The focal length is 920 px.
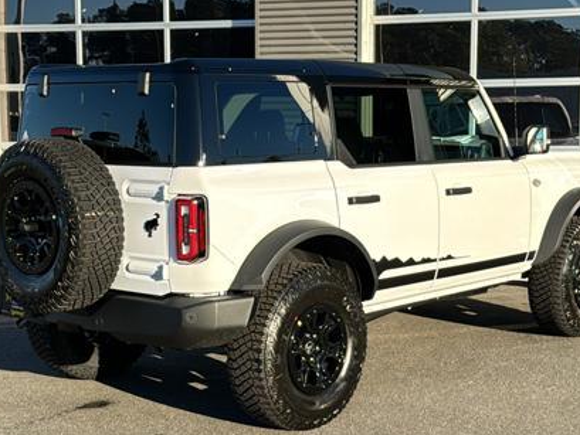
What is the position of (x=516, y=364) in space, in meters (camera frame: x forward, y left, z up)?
(6.16, -1.52, -0.99)

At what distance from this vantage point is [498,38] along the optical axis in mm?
9427

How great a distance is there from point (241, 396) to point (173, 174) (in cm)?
120

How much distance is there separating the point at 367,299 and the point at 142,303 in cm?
147

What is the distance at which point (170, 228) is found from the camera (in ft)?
14.8

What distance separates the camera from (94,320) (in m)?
4.78

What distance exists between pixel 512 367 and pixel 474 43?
4.45 meters

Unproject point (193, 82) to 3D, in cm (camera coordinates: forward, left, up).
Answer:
(465, 49, 68)

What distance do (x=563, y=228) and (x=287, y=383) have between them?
2799 mm

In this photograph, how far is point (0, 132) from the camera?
437 inches

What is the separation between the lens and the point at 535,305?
6773mm

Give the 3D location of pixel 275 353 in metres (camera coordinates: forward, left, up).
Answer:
(4.70, 0.07, -0.70)

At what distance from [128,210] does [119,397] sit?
1.50 metres

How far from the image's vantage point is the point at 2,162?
4842 mm

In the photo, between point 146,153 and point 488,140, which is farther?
point 488,140

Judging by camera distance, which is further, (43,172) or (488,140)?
(488,140)

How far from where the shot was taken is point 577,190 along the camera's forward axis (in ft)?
22.5

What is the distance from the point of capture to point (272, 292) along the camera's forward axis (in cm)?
473

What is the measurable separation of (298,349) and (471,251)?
167 cm

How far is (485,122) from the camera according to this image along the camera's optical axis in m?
6.38

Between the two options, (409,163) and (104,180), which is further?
(409,163)
